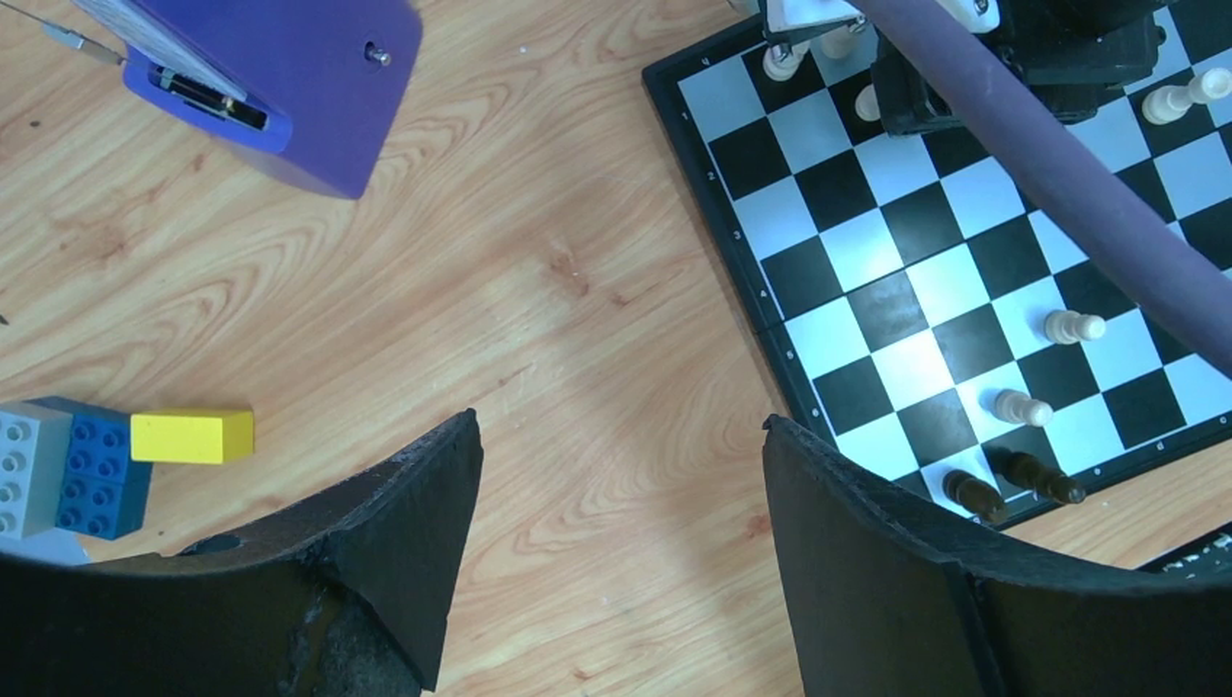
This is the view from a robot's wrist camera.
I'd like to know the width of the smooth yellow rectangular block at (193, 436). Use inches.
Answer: 1.1
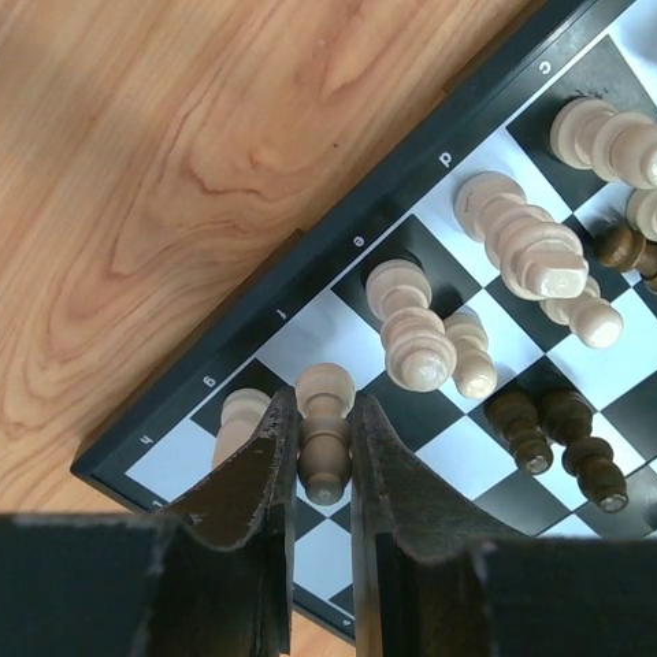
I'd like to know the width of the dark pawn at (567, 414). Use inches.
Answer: 0.5
